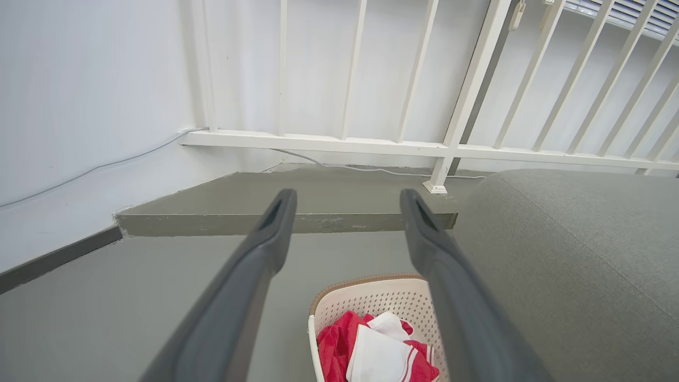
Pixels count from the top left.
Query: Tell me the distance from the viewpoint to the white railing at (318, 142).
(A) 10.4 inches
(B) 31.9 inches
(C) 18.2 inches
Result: (B) 31.9 inches
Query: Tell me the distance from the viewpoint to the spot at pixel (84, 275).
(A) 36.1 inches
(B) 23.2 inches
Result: (B) 23.2 inches
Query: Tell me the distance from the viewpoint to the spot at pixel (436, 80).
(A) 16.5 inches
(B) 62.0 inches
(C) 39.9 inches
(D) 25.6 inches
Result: (C) 39.9 inches
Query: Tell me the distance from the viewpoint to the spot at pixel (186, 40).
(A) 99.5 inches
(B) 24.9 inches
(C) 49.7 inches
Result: (B) 24.9 inches
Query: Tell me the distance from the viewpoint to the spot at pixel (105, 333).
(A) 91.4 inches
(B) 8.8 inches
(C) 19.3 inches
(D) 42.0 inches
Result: (C) 19.3 inches
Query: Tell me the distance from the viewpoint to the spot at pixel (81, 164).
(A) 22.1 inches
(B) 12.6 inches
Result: (A) 22.1 inches
